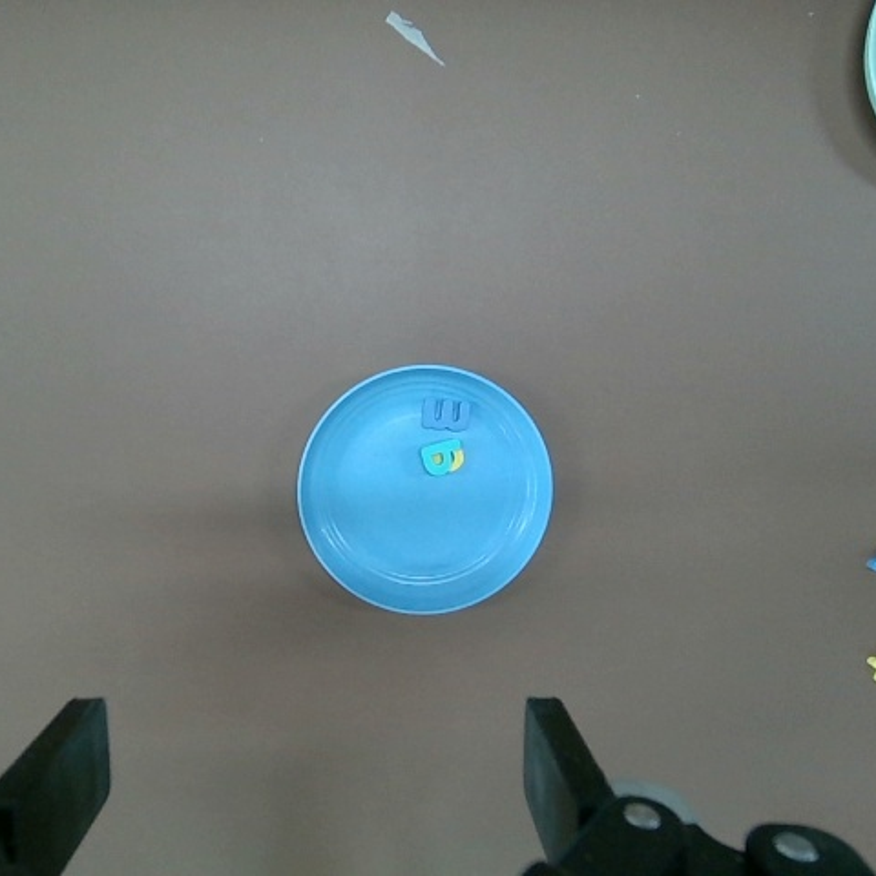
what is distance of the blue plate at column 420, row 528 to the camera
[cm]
57.2 centimetres

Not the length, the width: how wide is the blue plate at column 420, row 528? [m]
0.197 metres

